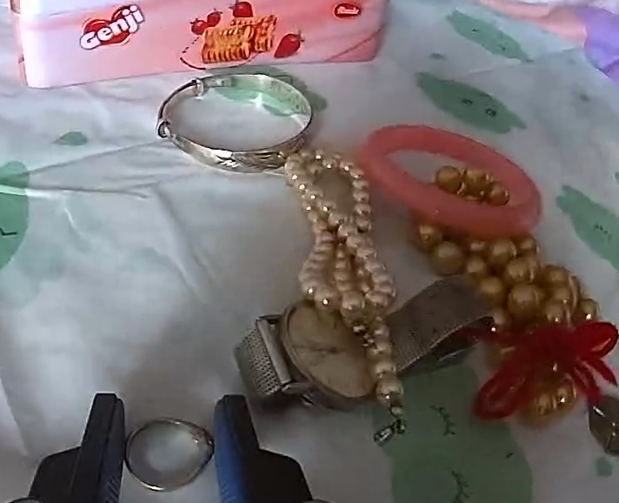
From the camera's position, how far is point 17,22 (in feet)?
0.63

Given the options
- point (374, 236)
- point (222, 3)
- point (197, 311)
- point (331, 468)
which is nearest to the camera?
point (331, 468)

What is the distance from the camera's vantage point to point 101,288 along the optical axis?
14.3 cm

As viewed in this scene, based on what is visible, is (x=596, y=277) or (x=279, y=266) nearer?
(x=279, y=266)

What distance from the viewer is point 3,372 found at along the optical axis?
0.12m

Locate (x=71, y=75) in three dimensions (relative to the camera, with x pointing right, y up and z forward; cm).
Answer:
(-10.4, 8.2, 21.6)

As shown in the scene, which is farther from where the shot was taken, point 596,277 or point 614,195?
point 614,195

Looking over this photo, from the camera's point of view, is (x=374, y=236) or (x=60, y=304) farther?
(x=374, y=236)

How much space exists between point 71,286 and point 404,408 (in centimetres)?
9.9

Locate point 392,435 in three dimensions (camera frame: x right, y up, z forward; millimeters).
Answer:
(23, -46, 132)

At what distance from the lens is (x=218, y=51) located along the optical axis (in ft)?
0.81

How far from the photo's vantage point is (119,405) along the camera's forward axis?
108mm

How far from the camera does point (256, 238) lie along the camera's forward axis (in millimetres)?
172

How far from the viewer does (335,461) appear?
12.4 cm

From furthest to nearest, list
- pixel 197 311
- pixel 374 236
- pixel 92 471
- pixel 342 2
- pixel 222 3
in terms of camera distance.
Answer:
pixel 342 2 → pixel 222 3 → pixel 374 236 → pixel 197 311 → pixel 92 471

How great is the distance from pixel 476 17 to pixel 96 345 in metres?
0.38

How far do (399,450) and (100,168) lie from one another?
0.447 feet

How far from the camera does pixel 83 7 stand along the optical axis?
7.79 inches

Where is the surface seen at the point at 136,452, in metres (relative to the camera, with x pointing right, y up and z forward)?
(-0.038, -0.047, 0.113)

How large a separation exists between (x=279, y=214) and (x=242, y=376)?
0.07 meters

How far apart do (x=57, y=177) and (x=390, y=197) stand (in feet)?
0.40

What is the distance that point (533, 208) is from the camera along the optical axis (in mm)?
190

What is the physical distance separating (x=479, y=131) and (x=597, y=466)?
0.559ft
